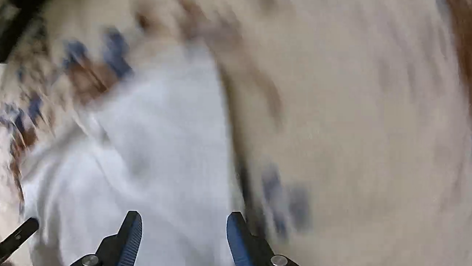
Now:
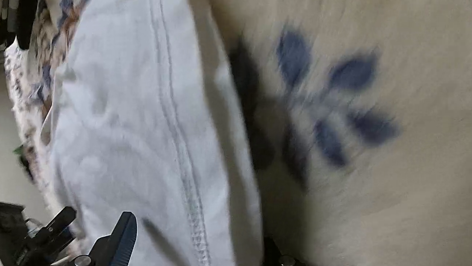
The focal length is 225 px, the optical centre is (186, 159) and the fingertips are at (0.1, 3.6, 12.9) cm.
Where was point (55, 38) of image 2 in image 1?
[55, 77]
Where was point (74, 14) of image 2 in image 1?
[87, 67]
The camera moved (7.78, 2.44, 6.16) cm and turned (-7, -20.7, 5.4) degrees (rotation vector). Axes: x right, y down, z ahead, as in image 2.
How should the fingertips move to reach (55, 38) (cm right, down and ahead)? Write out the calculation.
In image 1: (55, 77)
Lens distortion: too large to triangulate
Depth by eye ≈ 21.3 cm
Right of the camera ≈ -16.3 cm
Down from the camera ≈ -15.0 cm
Offset = (right, down, depth) - fingertips = (-16.3, -15.0, 21.3) - (0.1, 3.6, 12.9) = (-16.4, -18.6, 8.4) cm
Between the fingers? no
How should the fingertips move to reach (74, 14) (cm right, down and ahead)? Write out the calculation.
In image 1: (87, 67)
Lens distortion: too large to triangulate
Depth by eye ≈ 16.3 cm
Right of the camera ≈ -10.9 cm
Down from the camera ≈ -14.0 cm
Offset = (right, down, depth) - fingertips = (-10.9, -14.0, 16.3) - (0.1, 3.6, 12.9) = (-11.0, -17.6, 3.4) cm
Between the fingers? no
